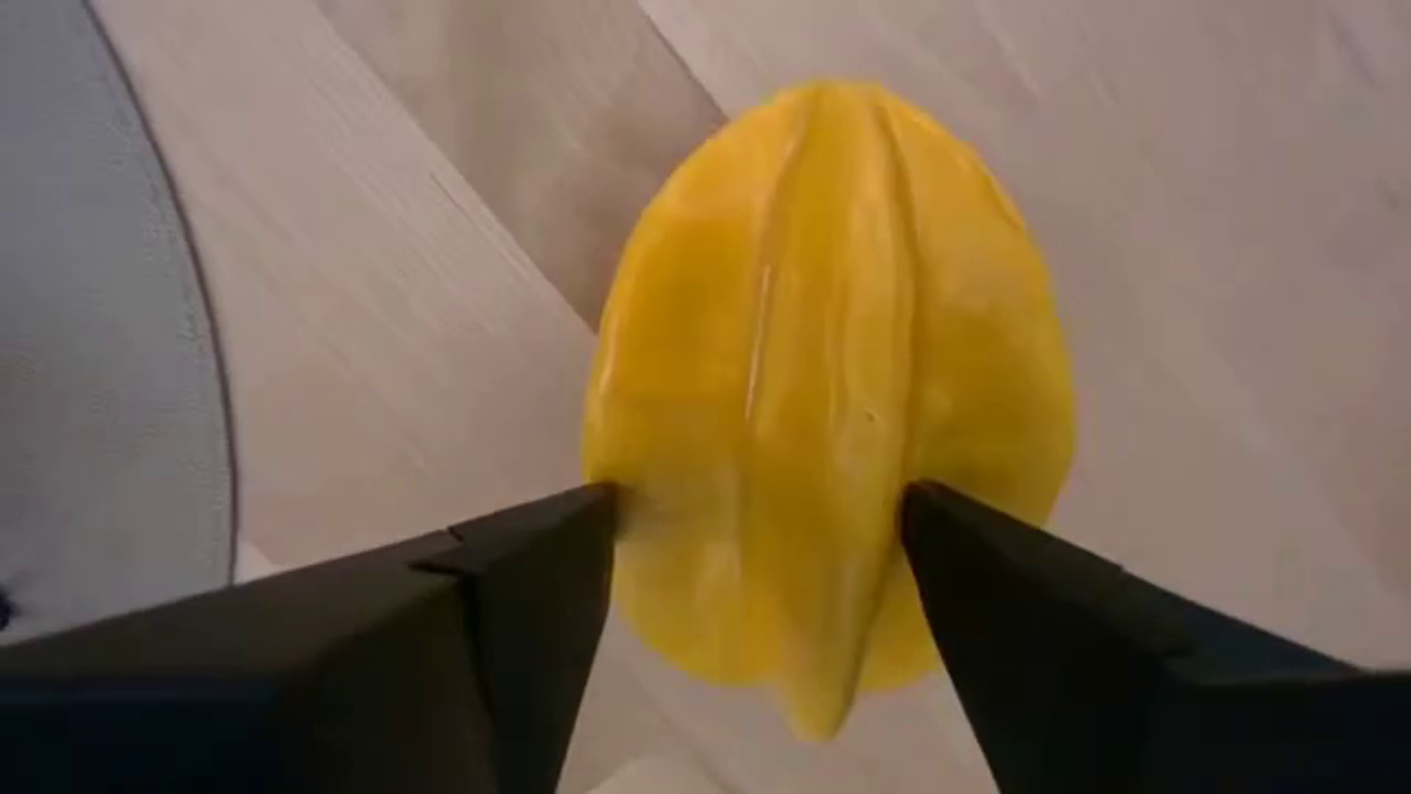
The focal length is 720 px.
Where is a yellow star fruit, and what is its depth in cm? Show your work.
Location: (827, 398)
Edges: (640, 637), (989, 176)
Size in the image = √((989 − 640)² + (637 − 176)²) = 578 px
True size ≈ 8.6 cm
Depth = focal length × true size ÷ size in the image = 720 × 8.6 ÷ 578 = 10.7 cm
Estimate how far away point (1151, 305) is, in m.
0.137
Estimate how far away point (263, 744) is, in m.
0.042
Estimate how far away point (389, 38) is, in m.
0.135
